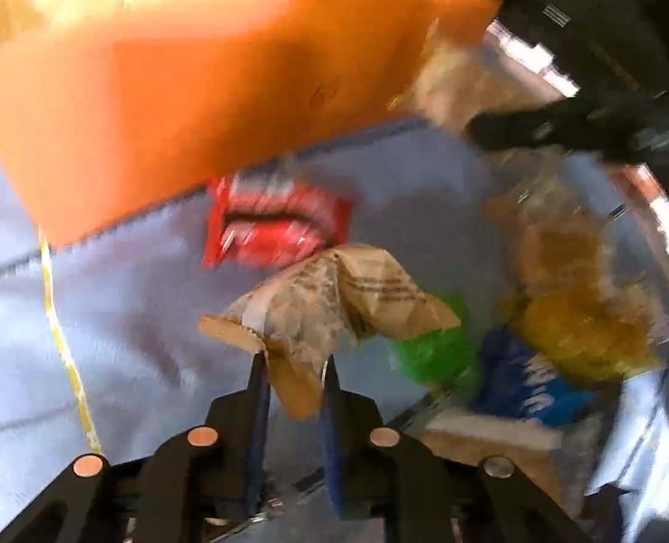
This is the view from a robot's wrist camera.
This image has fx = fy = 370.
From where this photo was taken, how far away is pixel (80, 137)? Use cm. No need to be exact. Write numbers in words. Twelve centimetres
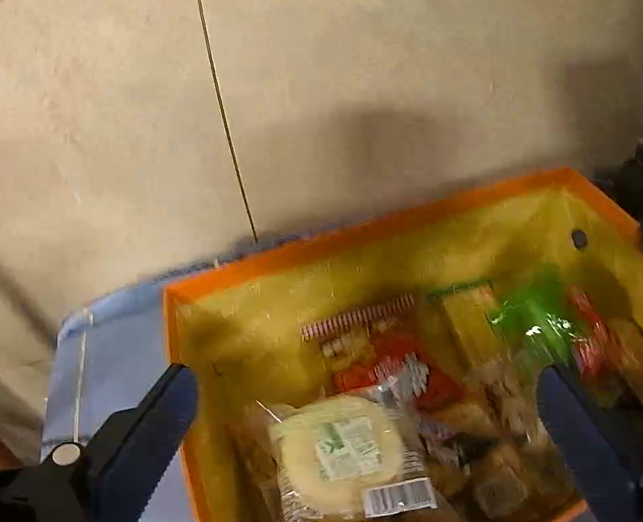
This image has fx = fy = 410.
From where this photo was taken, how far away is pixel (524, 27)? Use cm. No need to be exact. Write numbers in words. Twenty-eight centimetres
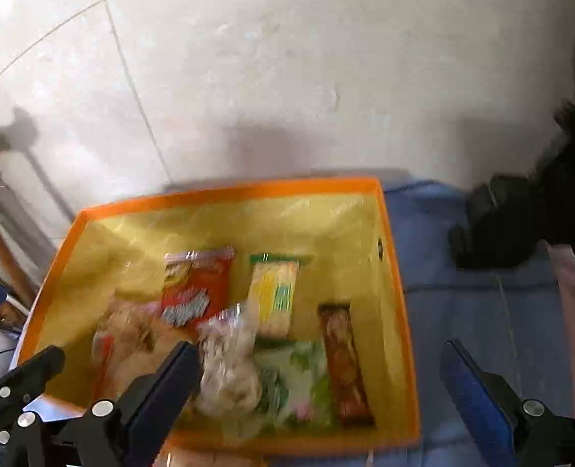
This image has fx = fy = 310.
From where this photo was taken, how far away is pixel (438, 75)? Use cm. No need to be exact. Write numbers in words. Twenty-five centimetres
